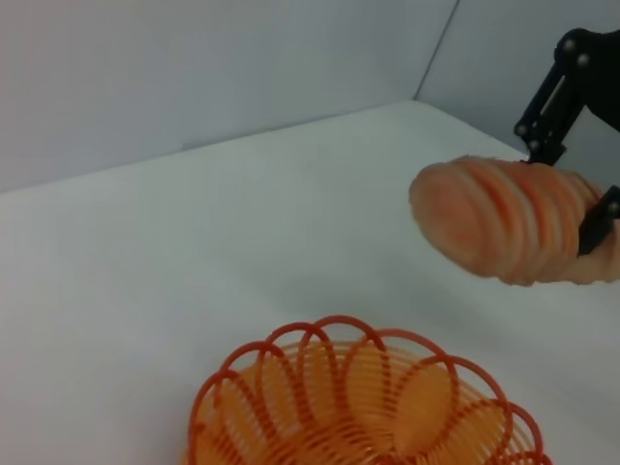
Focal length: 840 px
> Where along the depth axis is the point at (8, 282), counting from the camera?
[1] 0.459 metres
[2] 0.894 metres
1
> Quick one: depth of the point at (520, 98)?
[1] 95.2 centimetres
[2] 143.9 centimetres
1
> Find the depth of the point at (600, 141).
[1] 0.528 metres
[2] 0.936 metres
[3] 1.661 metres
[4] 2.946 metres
2
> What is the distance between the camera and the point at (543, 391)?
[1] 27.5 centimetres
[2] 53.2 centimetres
2
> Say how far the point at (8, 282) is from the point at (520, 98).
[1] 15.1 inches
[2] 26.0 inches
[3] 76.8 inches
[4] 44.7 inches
2
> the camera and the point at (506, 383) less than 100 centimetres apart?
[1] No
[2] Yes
2
